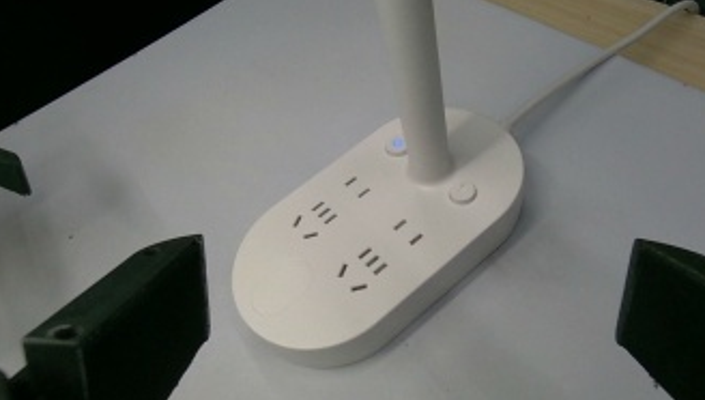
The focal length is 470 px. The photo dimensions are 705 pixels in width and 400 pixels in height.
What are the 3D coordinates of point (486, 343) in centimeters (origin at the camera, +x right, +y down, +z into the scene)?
(6.7, 7.2, 23.0)

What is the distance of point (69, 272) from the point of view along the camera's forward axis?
325 millimetres

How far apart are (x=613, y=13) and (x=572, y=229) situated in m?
0.208

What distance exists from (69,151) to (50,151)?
22 millimetres

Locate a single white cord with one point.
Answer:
(632, 35)

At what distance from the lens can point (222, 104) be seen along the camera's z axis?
1.301 ft

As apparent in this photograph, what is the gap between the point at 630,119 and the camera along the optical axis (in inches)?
11.38

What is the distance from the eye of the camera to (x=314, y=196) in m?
0.272

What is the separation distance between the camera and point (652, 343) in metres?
0.083

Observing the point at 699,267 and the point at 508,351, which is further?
the point at 508,351

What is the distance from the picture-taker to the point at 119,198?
0.357 m

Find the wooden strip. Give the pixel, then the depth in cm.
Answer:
[663, 48], 32.4 cm

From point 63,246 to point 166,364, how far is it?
31.8 cm

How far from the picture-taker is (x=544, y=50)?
0.342 meters

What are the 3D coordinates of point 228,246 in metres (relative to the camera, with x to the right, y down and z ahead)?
(-0.080, 0.030, 0.305)

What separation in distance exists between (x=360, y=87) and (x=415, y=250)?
0.577 ft

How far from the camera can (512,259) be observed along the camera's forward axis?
0.253 meters

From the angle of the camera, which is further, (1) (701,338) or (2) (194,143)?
(2) (194,143)

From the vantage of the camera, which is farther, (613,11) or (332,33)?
(332,33)
